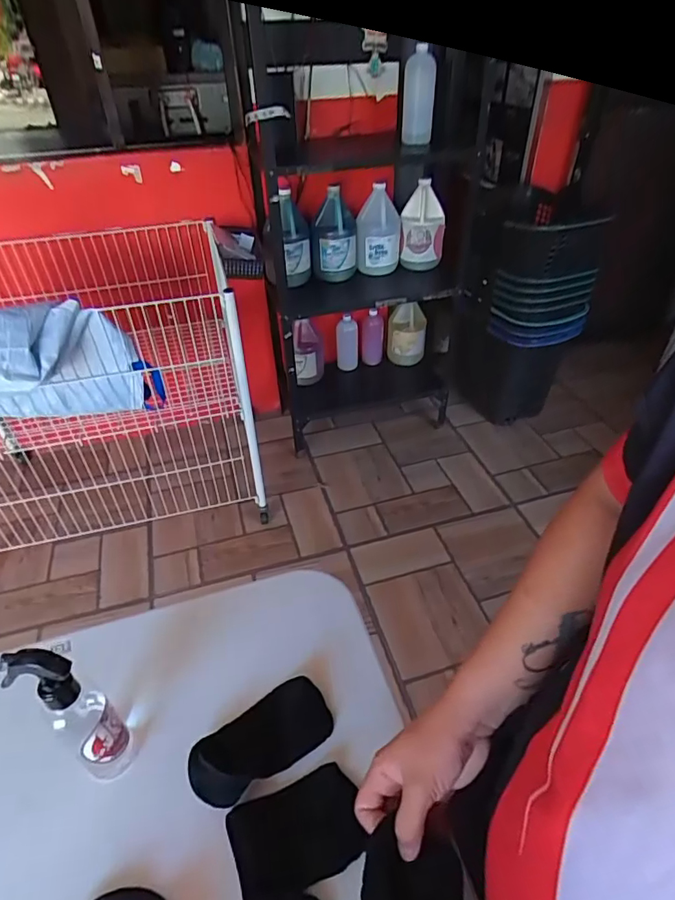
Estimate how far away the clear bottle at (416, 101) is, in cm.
135.1
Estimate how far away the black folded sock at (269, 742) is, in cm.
49.7
